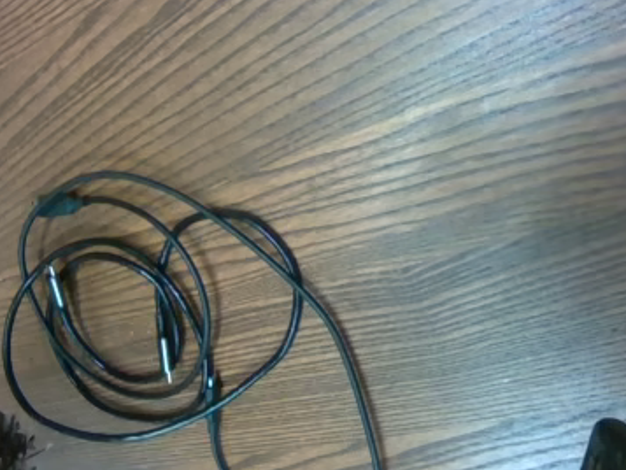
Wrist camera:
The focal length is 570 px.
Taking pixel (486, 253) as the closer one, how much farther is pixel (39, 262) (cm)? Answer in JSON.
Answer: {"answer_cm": 10.8}
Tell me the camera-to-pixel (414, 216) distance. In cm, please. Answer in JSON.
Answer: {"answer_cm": 28.1}
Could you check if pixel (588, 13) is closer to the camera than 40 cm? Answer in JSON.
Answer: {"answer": true}
